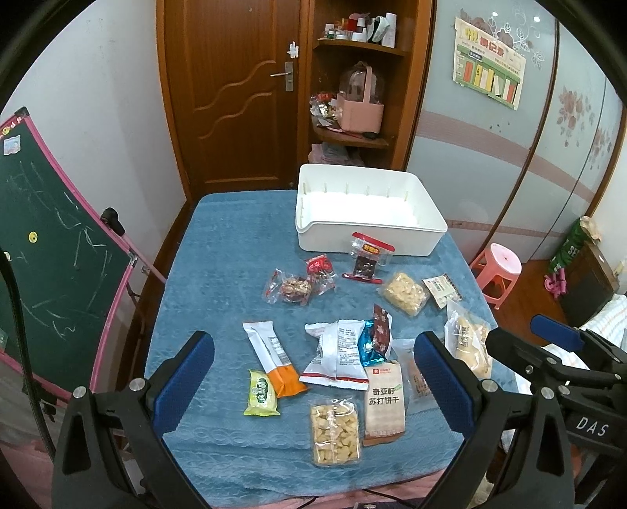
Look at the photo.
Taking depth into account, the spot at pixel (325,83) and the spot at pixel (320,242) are 1168 millimetres apart.
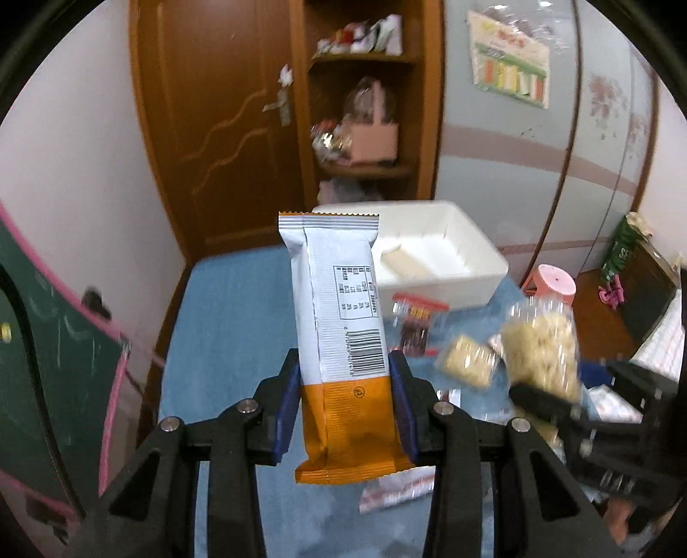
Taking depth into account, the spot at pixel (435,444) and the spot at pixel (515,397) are 96 millimetres apart.
